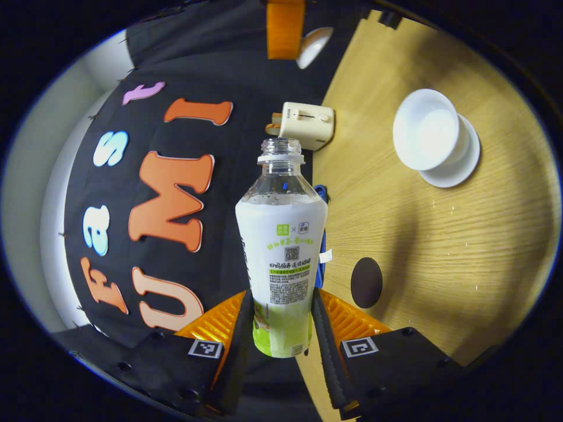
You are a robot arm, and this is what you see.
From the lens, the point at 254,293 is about 11 cm away.
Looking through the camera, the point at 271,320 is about 11 cm away.
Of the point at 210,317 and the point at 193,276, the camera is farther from the point at 193,276.
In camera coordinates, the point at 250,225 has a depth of 9 cm.
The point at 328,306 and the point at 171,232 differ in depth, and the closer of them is the point at 328,306.
